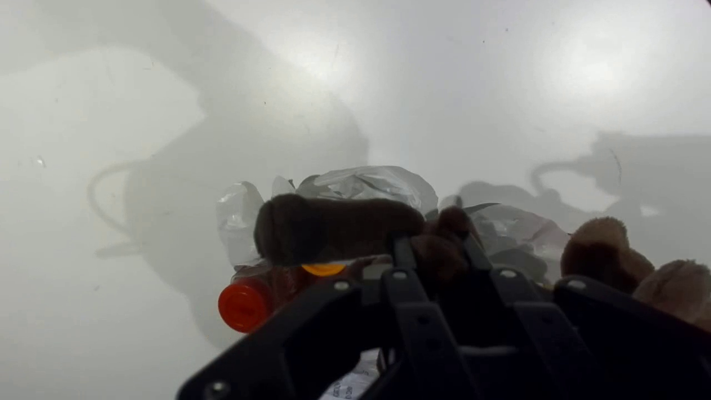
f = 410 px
Need to know the nearer one: the point at (196, 199) or the point at (564, 319). The point at (564, 319)
Need to know the nearer one: the point at (375, 87) or the toy at (333, 229). The toy at (333, 229)
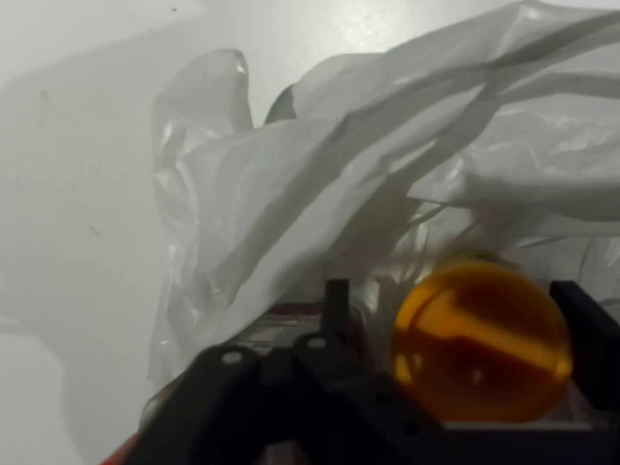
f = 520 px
Need to know the nearer one: the amber bottle at (481, 341) or the point at (418, 210). The amber bottle at (481, 341)
Need to know the nearer one: the point at (526, 464) or the point at (72, 200). The point at (526, 464)
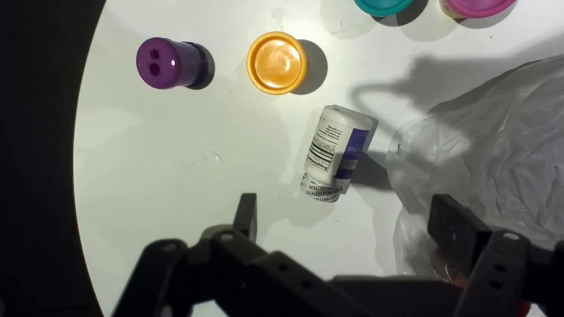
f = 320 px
Need to know the nearer one: the point at (58, 130) or the point at (524, 33). The point at (524, 33)
Need to know the nearer one: the point at (54, 242) or the point at (443, 93). The point at (443, 93)
